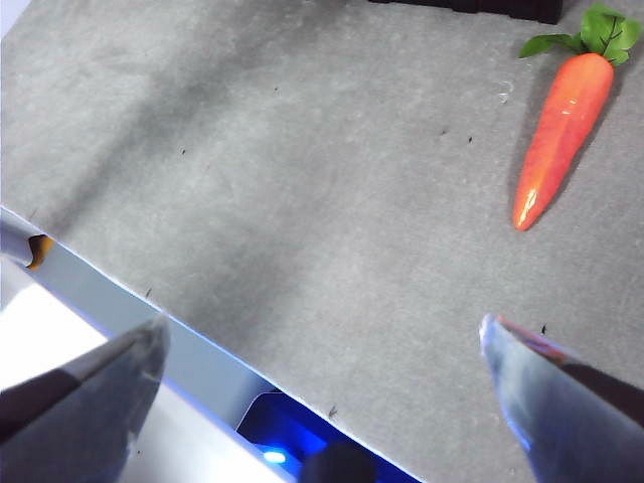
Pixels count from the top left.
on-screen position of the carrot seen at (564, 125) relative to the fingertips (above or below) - above
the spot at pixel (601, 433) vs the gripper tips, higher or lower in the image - lower
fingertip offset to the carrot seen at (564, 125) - right 169 millimeters, up 31 millimeters, forward 221 millimeters
